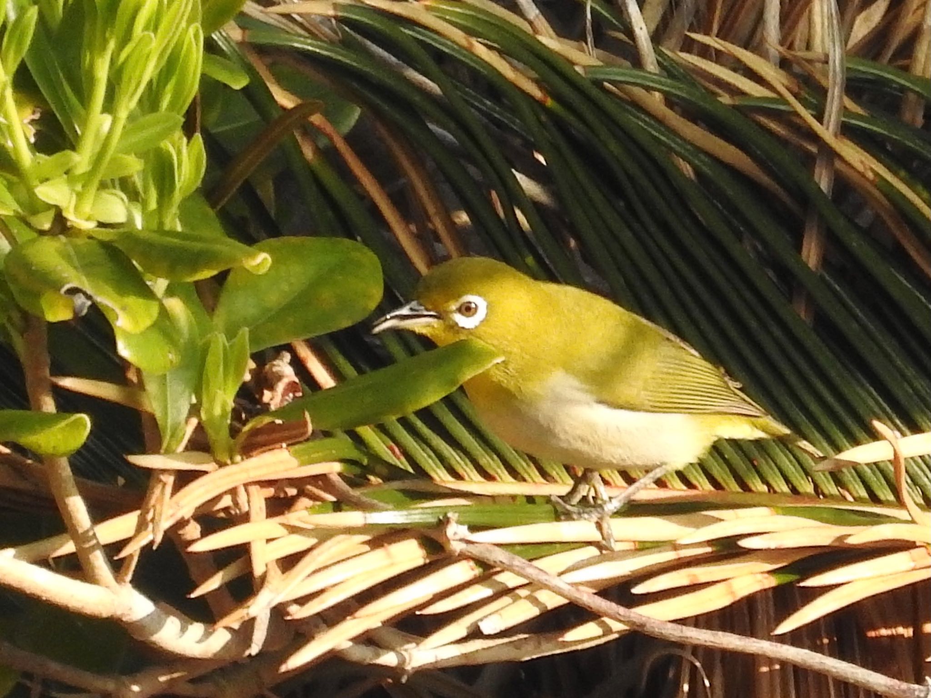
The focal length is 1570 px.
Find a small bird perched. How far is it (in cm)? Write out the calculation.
Position in the image: (581, 372)
Edges: (417, 298), (819, 454)
Size in pixels = sqrt((819 - 417)^2 + (454 - 298)^2) = 431 px
Actual size: about 10.6 cm
Distance = focal length * actual size / size in pixels = 1570 * 10.6 / 431 = 38.6 cm
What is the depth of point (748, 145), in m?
0.400
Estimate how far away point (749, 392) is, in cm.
39.1
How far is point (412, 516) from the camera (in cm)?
32.4
